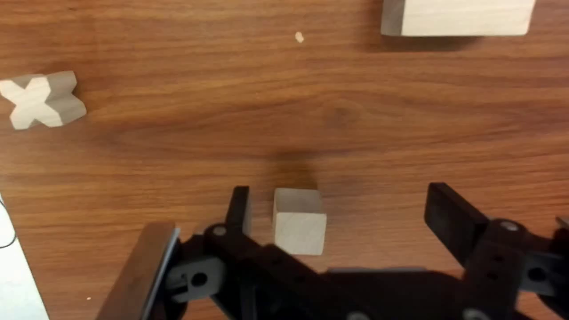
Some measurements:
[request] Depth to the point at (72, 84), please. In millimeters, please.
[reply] 175 mm, roughly.
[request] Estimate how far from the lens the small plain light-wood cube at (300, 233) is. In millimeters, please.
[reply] Maybe 185 mm.
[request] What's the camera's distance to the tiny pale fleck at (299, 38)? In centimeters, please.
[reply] Approximately 17.6 cm.
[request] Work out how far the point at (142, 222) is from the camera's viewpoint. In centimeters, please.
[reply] 21.1 cm from the camera.
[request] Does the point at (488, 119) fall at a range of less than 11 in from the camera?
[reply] Yes
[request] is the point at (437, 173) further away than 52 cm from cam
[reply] No
